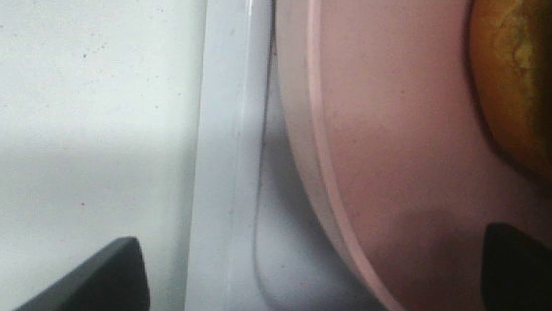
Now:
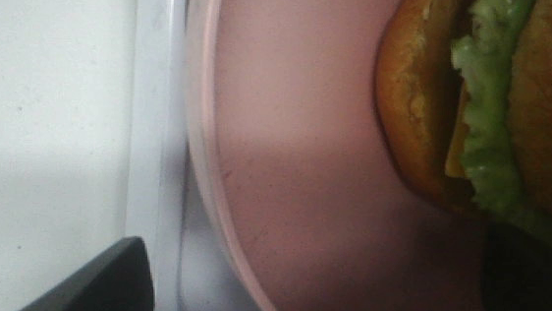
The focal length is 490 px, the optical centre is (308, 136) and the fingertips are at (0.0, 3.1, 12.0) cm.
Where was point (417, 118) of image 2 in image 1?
[522, 69]
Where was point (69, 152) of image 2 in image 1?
[134, 105]
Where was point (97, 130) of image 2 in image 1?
[163, 82]
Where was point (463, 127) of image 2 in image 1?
out of view
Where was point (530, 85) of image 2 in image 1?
out of view
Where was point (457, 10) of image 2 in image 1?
out of view
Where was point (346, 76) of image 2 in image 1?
[440, 23]
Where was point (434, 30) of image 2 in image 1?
out of view
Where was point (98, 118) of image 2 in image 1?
[164, 69]
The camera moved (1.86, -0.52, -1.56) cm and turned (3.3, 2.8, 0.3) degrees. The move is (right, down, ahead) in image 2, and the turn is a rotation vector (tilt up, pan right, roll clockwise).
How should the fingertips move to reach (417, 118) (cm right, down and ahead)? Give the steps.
In image 1: (522, 69)
Lens distortion: small
Without the rotation = (522, 69) rotated by (-3.3, -2.8, -0.3) degrees = (493, 98)
Disparity in x = 493 - 417 = 76 px
Pixels from centre = 493 - 308 = 185 px
Depth = (focal length * move right - pixels from centre * move ahead) / disparity = (490 * 1.86 - 185 * (-1.56)) / 76 = (911.4 - (-288.6)) / 76 = 1200 / 76 = 15.8 cm
Right of the camera = (x - centre x) * depth / focal length = (417 - 308) * 15.8 / 490 = 3.5 cm
Down from the camera = (y - centre y) * depth / focal length = (118 - 136) * 15.8 / 490 = -0.6 cm
From the fingertips = (right, down, depth) - fingertips = (3.5, -0.6, 15.8) - (0.0, 3.1, 12.0) = (3.5, -3.7, 3.8) cm
Between the fingers? no
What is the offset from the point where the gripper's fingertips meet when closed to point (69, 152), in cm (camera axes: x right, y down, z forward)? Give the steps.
In image 1: (134, 105)
Lens distortion: small
Without the rotation = (134, 105) rotated by (-3.3, -2.8, -0.3) degrees = (107, 134)
Disparity in x = 107 - 69 = 38 px
Pixels from centre = 107 - 308 = -201 px
Depth = (focal length * move right - pixels from centre * move ahead) / disparity = (490 * 1.86 - (-201) * (-1.56)) / 38 = (911.4 - 313.56) / 38 = 597.84 / 38 = 15.7 cm
Right of the camera = (x - centre x) * depth / focal length = (69 - 308) * 15.7 / 490 = -7.7 cm
Down from the camera = (y - centre y) * depth / focal length = (152 - 136) * 15.7 / 490 = 0.5 cm
From the fingertips = (right, down, depth) - fingertips = (-7.7, 0.5, 15.7) - (0.0, 3.1, 12.0) = (-7.7, -2.6, 3.7) cm
Between the fingers? no
